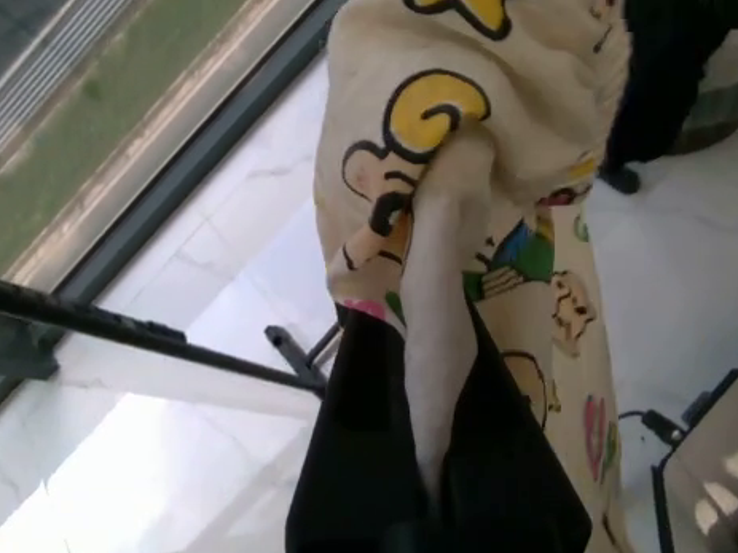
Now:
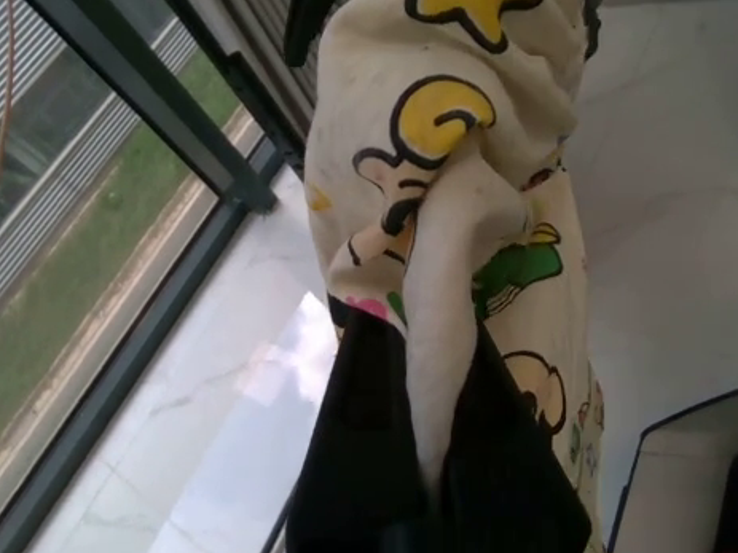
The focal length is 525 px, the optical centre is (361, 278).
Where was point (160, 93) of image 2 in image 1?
out of view
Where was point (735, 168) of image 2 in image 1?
out of view
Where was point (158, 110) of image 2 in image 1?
out of view
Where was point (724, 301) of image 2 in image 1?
out of view
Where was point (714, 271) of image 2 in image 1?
out of view
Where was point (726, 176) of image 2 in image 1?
out of view
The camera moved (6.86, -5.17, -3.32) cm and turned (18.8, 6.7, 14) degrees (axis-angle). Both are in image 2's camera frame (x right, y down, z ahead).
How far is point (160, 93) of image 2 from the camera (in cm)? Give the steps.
Same point in image 1: out of view, so can't triangulate
Depth: about 75.4 cm
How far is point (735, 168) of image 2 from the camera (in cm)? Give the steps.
Same point in image 1: out of view, so can't triangulate
Depth: about 88.7 cm
